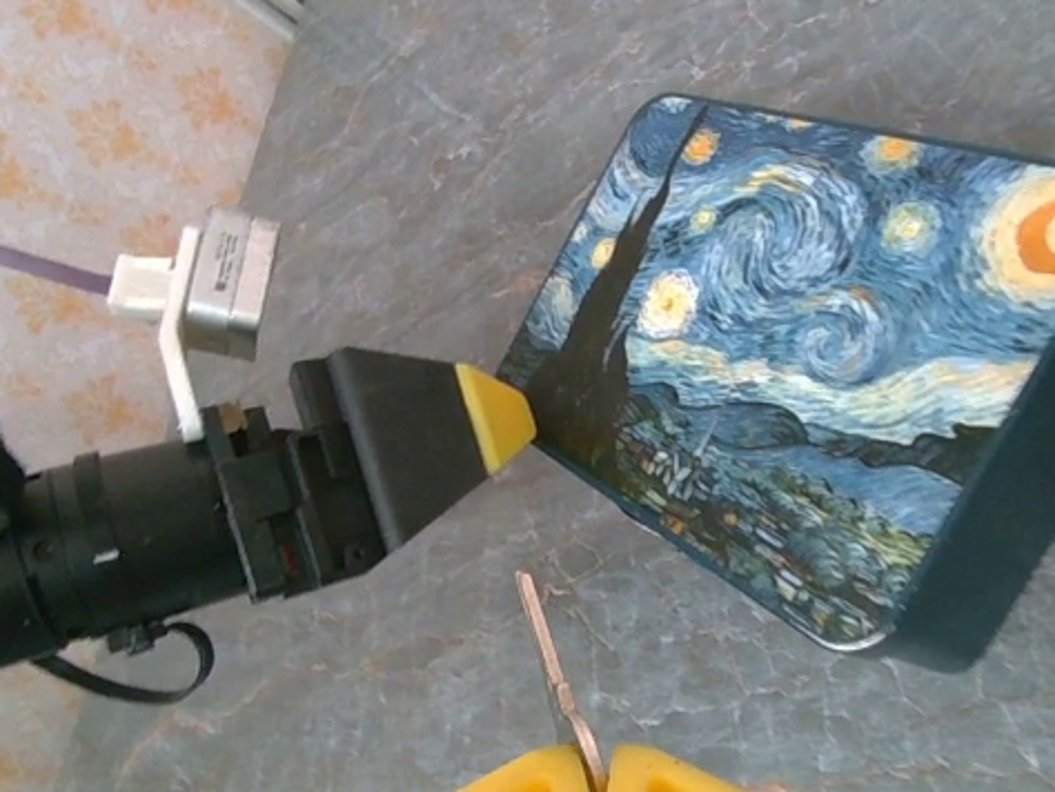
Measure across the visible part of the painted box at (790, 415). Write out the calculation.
Actual span ≈ 12.7 cm
Opposite edges: (702, 561), (954, 145)
Span in the image = √((954 - 702)² + (561 - 145)²) = 486 px
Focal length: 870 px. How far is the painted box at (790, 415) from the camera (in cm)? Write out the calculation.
Distance from the camera = focal length × actual span / span in the image = 870 × 12.7 / 486 = 22.7 cm
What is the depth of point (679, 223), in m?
0.28
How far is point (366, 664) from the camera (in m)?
0.44
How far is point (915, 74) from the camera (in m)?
0.33
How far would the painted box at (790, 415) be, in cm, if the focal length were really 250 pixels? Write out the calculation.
Distance from the camera = focal length × actual span / span in the image = 250 × 12.7 / 486 = 6.5 cm
